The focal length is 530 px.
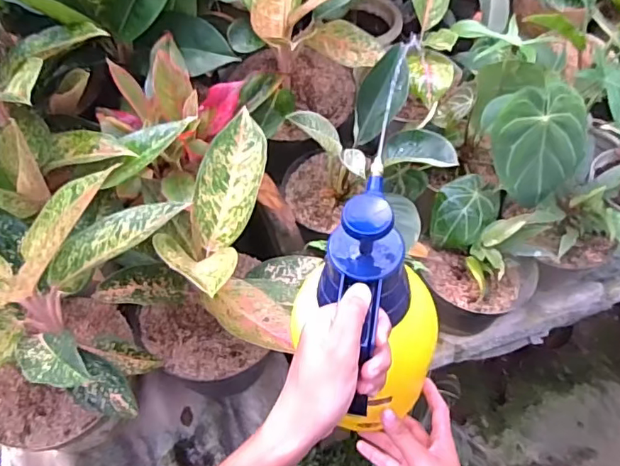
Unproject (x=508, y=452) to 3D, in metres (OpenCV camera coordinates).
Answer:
(0.476, 0.527, 1.271)

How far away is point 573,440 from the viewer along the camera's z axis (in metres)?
1.333

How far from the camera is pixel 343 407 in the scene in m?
0.330

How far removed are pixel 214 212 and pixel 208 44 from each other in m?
0.293

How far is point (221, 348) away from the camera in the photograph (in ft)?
2.515

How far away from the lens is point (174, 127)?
70.2 centimetres

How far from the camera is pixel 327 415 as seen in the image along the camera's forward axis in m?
0.325

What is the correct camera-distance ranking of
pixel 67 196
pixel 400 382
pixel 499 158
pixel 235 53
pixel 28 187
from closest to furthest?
pixel 400 382 < pixel 67 196 < pixel 28 187 < pixel 499 158 < pixel 235 53

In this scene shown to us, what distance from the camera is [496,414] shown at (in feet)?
4.380

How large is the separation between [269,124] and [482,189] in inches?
12.94

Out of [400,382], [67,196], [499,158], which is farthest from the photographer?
[499,158]

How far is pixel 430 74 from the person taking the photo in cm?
81.0

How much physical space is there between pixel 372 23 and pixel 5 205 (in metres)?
0.738

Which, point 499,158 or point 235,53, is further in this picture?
point 235,53

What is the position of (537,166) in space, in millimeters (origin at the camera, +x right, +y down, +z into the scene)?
(304, -89, 709)

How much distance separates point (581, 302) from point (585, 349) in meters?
0.732

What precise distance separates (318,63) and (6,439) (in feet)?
2.471

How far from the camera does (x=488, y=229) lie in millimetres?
750

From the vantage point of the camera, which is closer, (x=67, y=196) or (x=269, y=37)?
(x=67, y=196)

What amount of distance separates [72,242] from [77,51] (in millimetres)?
359

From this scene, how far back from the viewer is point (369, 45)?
0.765 metres

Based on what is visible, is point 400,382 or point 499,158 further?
point 499,158

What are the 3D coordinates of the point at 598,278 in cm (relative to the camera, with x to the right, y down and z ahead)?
(49.1, 7.8, 90.2)
